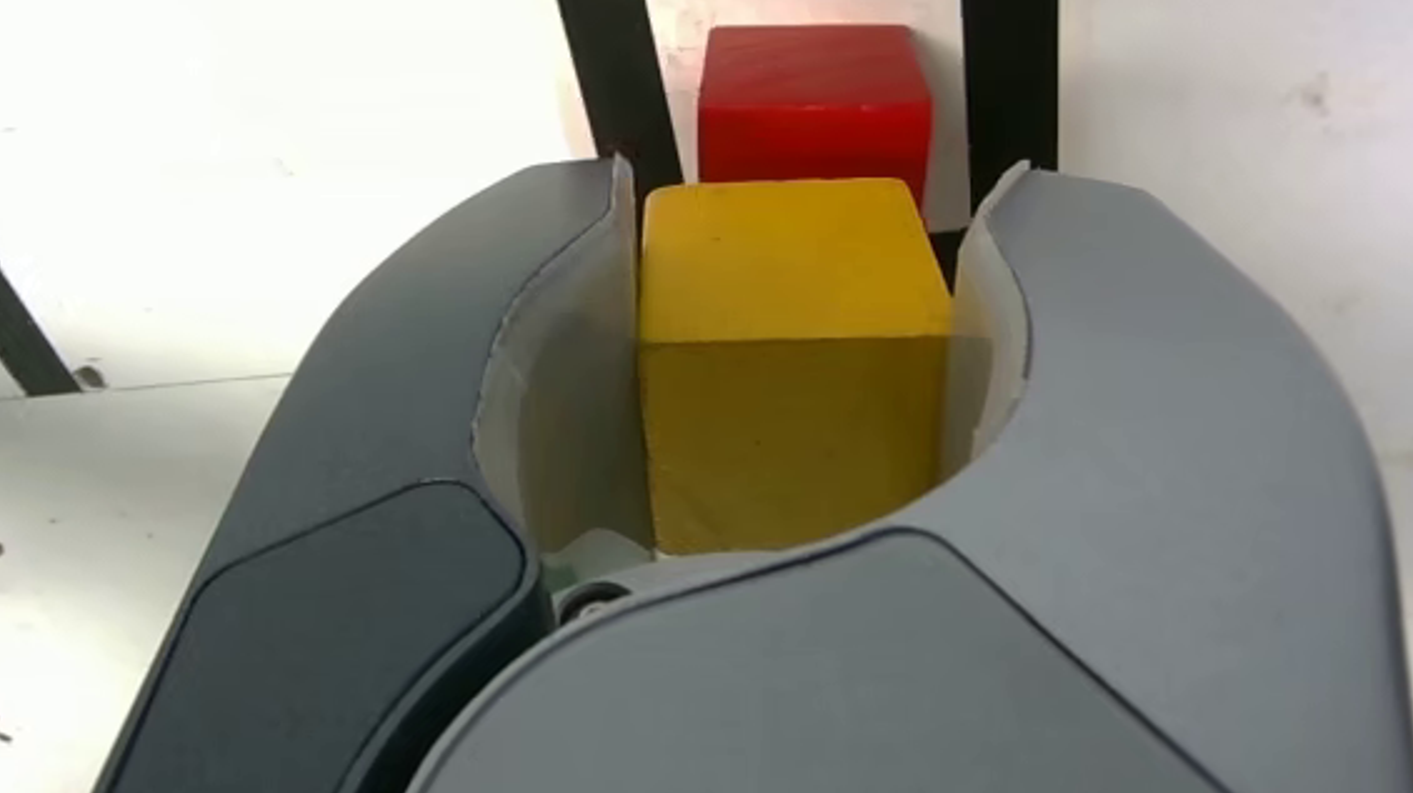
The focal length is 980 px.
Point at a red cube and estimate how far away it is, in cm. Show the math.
Pixel: (804, 101)
Opposite edges: (700, 90), (931, 119)
Size in the image = sqrt((931 - 700)^2 + (119 - 90)^2) = 233 px
True size: about 4.0 cm
Depth = focal length * true size / size in the image = 980 * 4.0 / 233 = 16.8 cm
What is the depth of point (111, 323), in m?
0.267
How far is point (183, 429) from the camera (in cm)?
28.7
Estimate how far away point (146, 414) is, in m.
0.285
